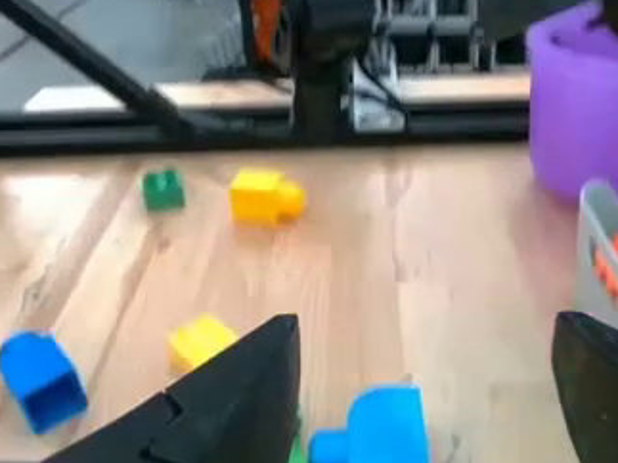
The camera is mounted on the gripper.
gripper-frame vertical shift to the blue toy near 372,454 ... Down by 0.147 m
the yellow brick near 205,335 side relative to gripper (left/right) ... Left
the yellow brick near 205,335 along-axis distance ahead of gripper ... 0.231 m
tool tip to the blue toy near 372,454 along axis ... 0.141 m
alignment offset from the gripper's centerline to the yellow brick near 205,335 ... Left by 0.107 m, down by 0.135 m
